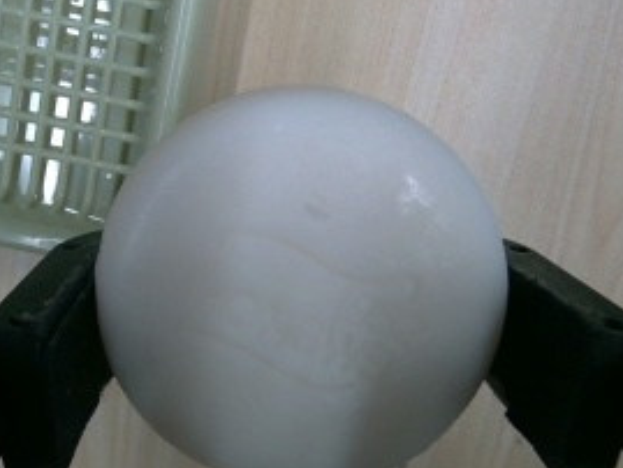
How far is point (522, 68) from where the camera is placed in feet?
0.57

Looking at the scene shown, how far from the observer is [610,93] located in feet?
0.58

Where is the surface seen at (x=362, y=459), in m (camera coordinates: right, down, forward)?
(0.007, 0.034, 0.078)

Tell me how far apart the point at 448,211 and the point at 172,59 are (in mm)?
88

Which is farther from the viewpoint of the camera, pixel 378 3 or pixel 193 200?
pixel 378 3

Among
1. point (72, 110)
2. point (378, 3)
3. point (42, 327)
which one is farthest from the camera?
point (378, 3)

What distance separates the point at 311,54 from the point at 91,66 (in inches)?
2.71

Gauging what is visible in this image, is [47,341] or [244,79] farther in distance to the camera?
[244,79]

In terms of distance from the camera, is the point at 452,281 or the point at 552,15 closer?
the point at 452,281

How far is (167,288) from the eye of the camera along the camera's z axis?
0.233 feet

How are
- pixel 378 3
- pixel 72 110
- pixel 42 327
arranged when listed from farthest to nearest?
pixel 378 3 → pixel 72 110 → pixel 42 327

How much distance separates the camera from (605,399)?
0.07 m

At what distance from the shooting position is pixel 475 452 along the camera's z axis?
0.20m

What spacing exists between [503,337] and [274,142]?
52mm

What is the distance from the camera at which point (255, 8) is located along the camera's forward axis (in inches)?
6.25

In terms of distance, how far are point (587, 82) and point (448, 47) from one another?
48 mm

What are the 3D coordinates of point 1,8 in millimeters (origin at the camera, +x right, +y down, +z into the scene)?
(-89, -65, 133)

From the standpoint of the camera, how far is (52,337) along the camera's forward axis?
0.06 meters

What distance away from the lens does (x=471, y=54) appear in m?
0.17

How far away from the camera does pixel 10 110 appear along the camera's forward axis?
0.14 m

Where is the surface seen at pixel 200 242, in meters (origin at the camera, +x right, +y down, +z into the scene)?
(-0.016, 0.001, 0.069)

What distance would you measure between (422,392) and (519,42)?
13.6cm

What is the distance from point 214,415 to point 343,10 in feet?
0.44
